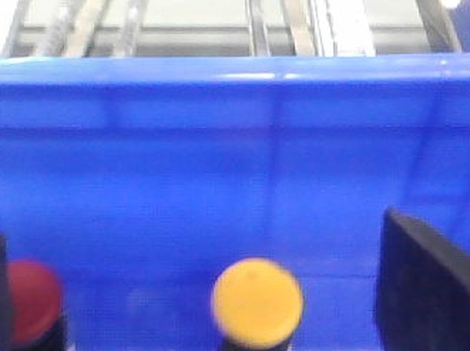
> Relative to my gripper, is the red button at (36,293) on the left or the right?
Left
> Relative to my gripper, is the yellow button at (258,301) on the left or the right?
Right
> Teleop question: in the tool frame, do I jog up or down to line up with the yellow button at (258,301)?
Down
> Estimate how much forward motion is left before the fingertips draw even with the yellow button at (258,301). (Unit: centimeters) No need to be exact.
~14 centimeters
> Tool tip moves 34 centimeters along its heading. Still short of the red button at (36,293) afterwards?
No
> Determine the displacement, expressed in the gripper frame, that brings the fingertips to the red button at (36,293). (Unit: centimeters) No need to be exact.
Left by 6 centimeters, down by 12 centimeters, forward by 15 centimeters
